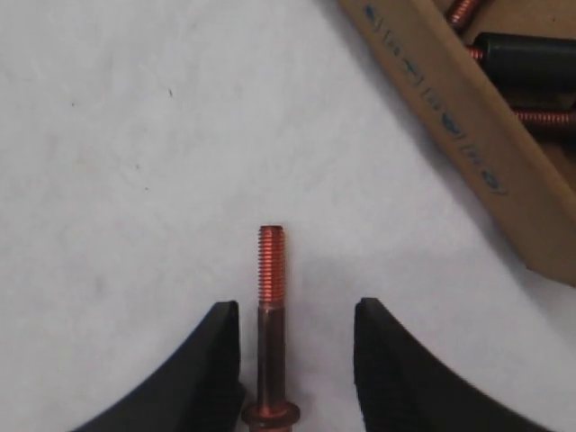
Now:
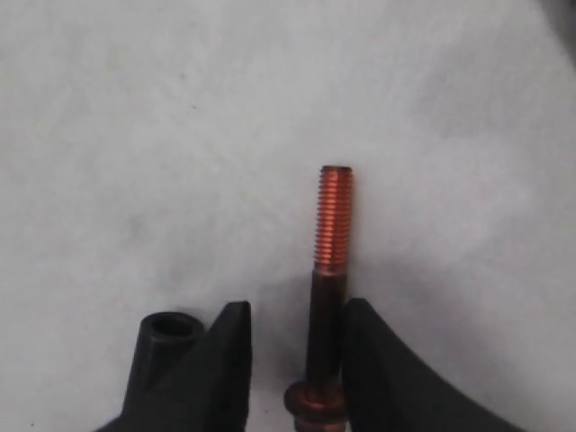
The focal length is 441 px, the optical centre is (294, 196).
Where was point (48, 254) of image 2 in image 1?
[26, 312]
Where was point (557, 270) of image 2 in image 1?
[430, 300]
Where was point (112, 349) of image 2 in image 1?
[80, 390]
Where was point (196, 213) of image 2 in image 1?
[149, 272]
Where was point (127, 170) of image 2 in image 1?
[92, 240]
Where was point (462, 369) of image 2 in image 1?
hidden
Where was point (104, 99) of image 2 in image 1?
[74, 186]
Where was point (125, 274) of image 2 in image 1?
[91, 325]
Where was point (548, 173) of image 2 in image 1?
[414, 227]
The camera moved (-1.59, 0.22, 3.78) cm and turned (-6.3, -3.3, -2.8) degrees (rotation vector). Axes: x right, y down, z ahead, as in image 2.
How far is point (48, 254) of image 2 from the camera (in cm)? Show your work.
Match in image 1: (26, 312)
Lens distortion: small
With the camera's turn undone = (26, 312) rotated by (6.3, 3.3, 2.8) degrees = (61, 247)
Parallax in x = 61 − 48 = 13 px
Pixels from centre = 61 − 294 = -233 px
Depth = (focal length × move right − pixels from centre × move ahead) ÷ parallax = (441 × (-1.59) − (-233) × 3.78) ÷ 13 = (-701.19 − (-880.74)) ÷ 13 = 179.55 ÷ 13 = 13.8 cm
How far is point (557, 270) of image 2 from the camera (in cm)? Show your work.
Match in image 1: (430, 300)
Lens distortion: small
With the camera's turn undone = (430, 300) rotated by (6.3, 3.3, 2.8) degrees = (451, 258)
Parallax in x = 451 − 557 = -106 px
Pixels from centre = 451 − 294 = 157 px
Depth = (focal length × move right − pixels from centre × move ahead) ÷ parallax = (441 × (-1.59) − 157 × 3.78) ÷ (-106) = (-701.19 − 593.46) ÷ (-106) = -1294.65 ÷ (-106) = 12.2 cm
